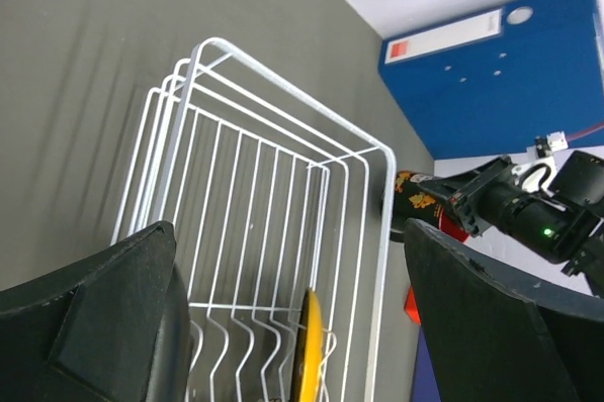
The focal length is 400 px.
Find: distance between gripper tips and the yellow plate seen at (308, 357). Report lengths in cm.
~25.8 centimetres.
